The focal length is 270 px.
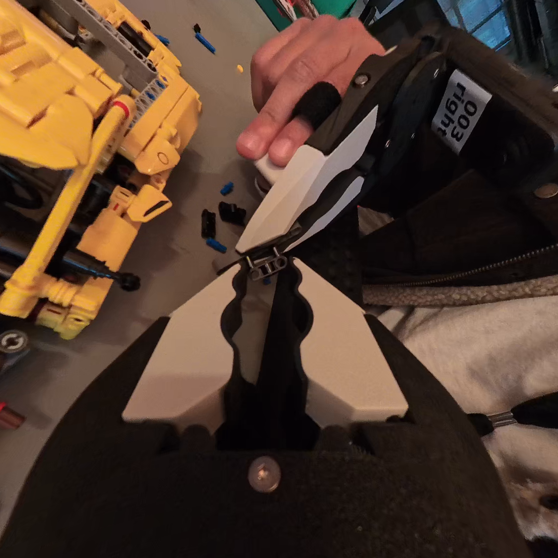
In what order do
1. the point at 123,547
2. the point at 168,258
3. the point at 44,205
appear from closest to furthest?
1. the point at 123,547
2. the point at 44,205
3. the point at 168,258

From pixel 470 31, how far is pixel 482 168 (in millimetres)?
6866

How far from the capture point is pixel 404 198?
349 mm

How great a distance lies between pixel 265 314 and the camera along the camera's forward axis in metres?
0.209

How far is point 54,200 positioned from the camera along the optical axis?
0.113 m

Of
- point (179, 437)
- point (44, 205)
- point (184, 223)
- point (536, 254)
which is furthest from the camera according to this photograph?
point (536, 254)

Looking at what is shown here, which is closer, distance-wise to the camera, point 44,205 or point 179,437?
point 179,437

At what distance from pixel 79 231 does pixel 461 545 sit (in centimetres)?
13.3

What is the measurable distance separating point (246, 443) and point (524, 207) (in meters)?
0.286

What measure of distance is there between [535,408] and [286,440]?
0.540ft

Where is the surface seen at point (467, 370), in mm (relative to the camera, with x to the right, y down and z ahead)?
(154, 75, 225)

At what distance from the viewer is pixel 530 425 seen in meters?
0.186

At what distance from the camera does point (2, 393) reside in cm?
9.4

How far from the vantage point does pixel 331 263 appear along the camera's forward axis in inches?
10.72

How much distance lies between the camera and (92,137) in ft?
0.291

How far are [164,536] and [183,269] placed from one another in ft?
0.480

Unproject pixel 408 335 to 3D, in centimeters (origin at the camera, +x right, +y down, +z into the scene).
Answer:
(12.2, 5.4, 25.9)

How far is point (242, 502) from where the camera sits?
0.045 m

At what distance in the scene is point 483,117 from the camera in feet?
0.521

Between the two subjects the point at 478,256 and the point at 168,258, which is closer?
the point at 168,258

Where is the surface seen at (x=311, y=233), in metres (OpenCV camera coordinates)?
(0.020, -0.030, 0.176)

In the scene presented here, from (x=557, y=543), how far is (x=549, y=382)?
9.1 centimetres

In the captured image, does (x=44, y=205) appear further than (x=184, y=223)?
No
